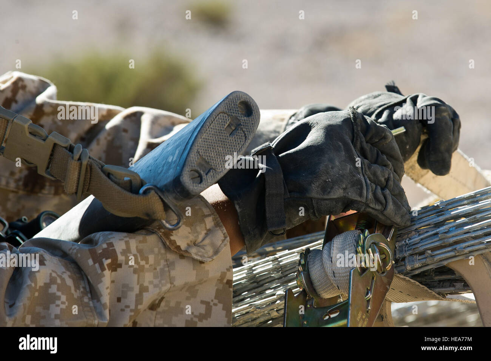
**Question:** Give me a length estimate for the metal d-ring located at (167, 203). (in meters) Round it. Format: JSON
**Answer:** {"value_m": 0.06}

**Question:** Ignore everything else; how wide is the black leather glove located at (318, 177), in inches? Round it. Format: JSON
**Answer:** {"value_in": 4}

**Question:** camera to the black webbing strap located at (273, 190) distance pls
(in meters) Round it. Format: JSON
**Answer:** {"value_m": 0.98}

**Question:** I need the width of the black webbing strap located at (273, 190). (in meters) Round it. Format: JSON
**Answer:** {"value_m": 0.02}

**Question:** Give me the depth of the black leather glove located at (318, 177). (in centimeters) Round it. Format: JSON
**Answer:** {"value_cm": 98}

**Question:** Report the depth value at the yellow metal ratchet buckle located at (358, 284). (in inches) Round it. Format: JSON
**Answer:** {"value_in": 37}

